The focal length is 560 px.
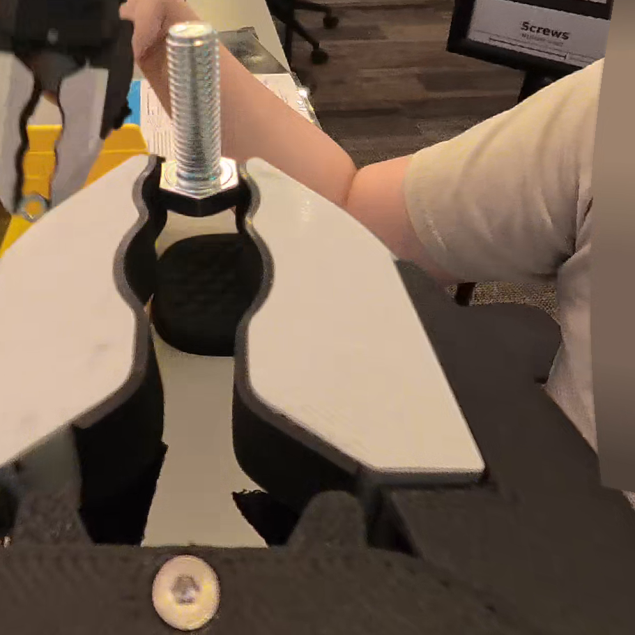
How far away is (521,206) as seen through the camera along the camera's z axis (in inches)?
14.39

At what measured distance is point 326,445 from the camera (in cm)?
7.2

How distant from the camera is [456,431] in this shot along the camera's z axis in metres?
0.077

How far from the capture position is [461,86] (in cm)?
224.4

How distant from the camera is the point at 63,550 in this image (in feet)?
0.181

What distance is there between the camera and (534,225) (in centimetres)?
36.9

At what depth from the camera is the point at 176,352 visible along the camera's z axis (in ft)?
1.464

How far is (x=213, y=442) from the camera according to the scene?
0.406 meters

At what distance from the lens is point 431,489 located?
71 millimetres

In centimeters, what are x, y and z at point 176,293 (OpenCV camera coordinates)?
(-11.9, -2.2, 46.0)
